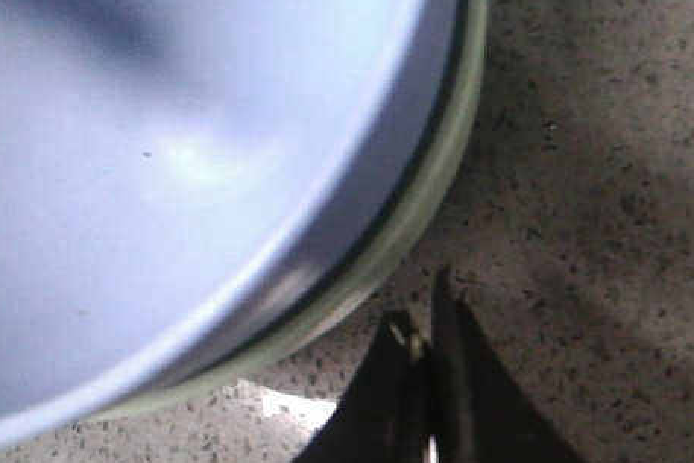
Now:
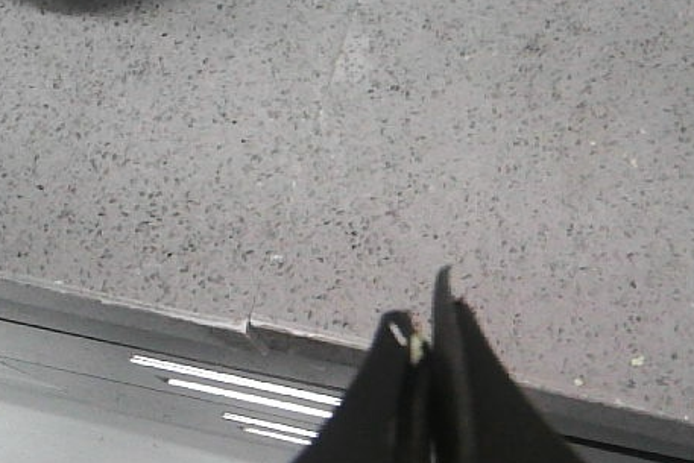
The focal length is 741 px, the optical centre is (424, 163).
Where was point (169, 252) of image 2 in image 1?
out of view
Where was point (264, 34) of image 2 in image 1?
out of view
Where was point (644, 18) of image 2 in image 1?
out of view
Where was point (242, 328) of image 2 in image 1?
out of view
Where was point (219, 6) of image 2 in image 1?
hidden
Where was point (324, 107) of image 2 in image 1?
out of view
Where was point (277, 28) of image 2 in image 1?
out of view
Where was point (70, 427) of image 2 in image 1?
hidden
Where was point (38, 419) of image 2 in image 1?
hidden
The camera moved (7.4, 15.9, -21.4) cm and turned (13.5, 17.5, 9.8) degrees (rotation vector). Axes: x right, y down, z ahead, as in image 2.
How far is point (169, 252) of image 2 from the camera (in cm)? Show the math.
In image 1: out of view, so can't triangulate
Depth ≈ 28.3 cm
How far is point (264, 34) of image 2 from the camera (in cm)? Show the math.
In image 1: out of view, so can't triangulate
Depth ≈ 33.0 cm
